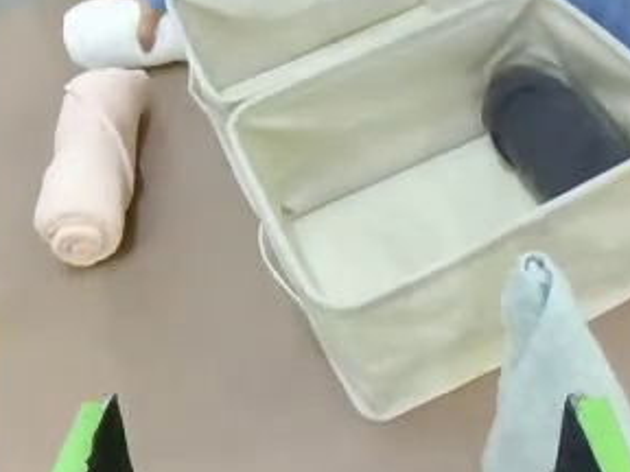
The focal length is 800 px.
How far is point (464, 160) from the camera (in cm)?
69.2
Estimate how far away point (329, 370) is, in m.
0.589
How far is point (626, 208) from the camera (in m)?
0.486
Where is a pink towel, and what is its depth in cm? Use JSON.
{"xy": [90, 178], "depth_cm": 68.4}
